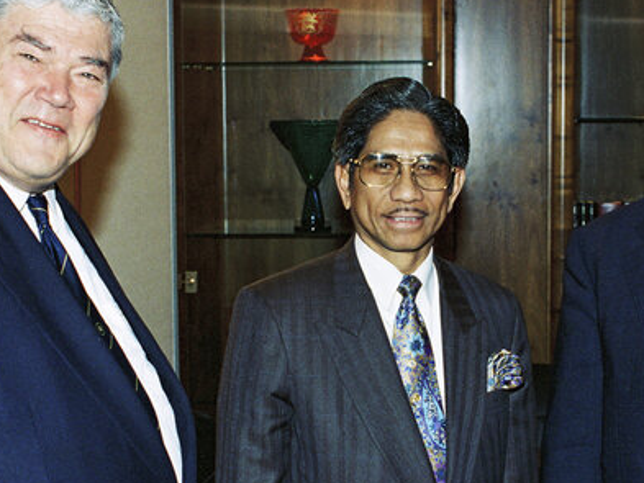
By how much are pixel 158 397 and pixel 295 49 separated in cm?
299

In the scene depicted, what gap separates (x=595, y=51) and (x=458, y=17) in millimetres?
835

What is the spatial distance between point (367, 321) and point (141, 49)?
2.27 m

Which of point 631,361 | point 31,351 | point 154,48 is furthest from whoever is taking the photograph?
point 154,48

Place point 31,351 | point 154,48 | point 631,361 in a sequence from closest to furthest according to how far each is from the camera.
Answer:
point 31,351 < point 631,361 < point 154,48

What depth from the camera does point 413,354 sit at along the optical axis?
6.32 ft

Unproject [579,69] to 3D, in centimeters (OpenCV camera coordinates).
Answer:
(112, -75, 454)

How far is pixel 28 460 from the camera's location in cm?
139

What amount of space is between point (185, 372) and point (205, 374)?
0.33ft

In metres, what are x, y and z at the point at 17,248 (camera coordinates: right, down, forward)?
(-0.43, 0.01, 1.49)

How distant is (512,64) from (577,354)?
7.60ft

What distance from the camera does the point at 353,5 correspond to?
14.7 ft

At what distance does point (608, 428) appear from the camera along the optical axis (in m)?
1.86

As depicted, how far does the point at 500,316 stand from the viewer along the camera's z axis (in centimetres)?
202

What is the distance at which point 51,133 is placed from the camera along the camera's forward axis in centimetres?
159

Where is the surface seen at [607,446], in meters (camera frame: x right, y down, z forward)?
(0.52, 0.37, 1.87)

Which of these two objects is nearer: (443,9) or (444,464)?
(444,464)

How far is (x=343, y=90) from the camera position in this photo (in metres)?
4.30

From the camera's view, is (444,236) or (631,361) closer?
(631,361)

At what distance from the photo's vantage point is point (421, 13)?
14.6 feet

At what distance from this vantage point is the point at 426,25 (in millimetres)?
4281

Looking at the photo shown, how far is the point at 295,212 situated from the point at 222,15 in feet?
2.91

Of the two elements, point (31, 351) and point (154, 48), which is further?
point (154, 48)
